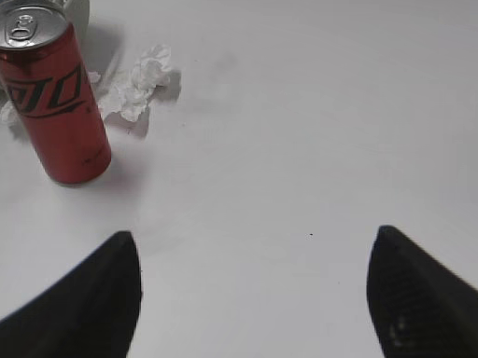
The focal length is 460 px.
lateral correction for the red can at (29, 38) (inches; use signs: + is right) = -5.3
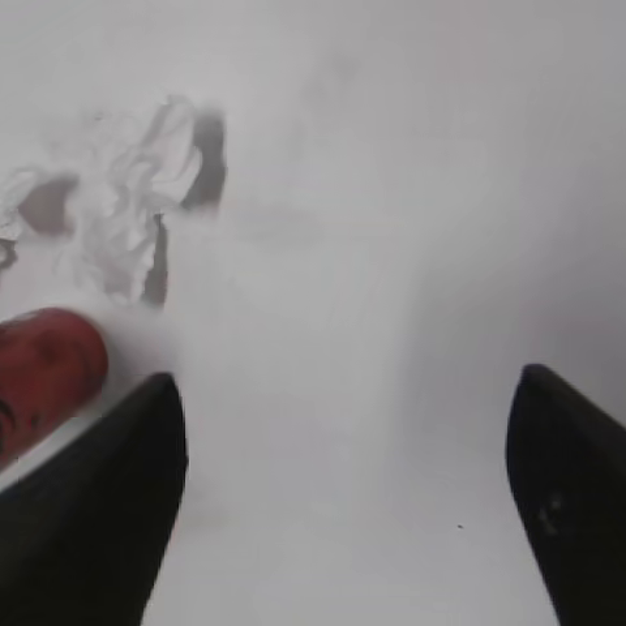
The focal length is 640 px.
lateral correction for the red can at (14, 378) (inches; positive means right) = -5.0
